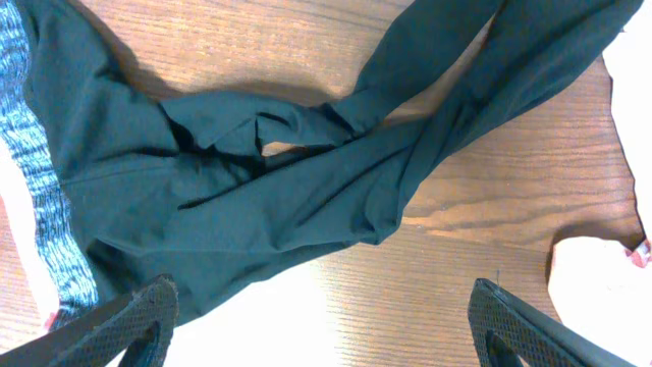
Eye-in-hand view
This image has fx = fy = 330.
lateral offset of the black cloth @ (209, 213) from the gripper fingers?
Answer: 99 mm left
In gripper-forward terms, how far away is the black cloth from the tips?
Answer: 176 mm
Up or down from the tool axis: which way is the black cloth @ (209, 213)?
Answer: down
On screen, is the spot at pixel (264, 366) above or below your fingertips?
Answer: below
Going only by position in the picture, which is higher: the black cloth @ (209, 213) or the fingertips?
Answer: the black cloth @ (209, 213)
